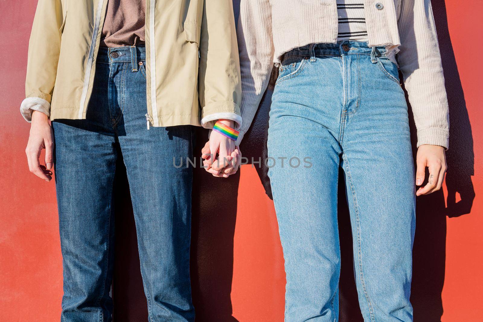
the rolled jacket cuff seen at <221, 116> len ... 11 centimetres
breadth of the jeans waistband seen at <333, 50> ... 3 centimetres
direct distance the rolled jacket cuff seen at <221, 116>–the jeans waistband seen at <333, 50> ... 37 centimetres
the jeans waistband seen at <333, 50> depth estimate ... 132 centimetres
